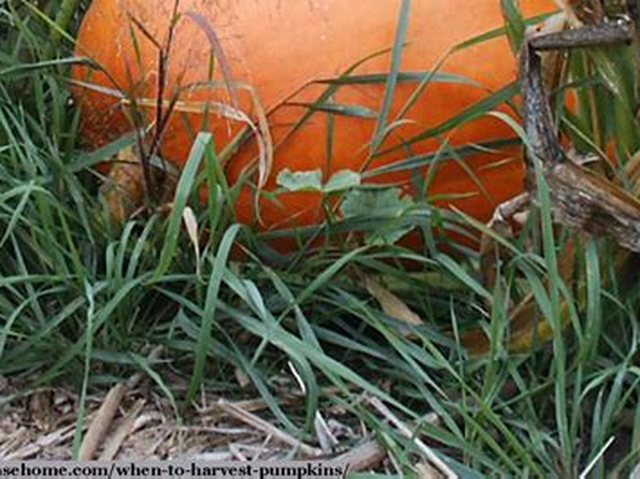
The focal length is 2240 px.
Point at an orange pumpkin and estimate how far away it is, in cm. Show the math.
Position in the image: (318, 24)
Opposite edges: (80, 35), (556, 6)
Size in the image = √((556 - 80)² + (35 - 6)²) = 477 px
Actual size ≈ 39.7 cm
Depth = focal length · actual size / size in the image = 2240 · 39.7 / 477 = 186.4 cm
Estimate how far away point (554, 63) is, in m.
1.738
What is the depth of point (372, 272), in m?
1.837
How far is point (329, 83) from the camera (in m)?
1.831
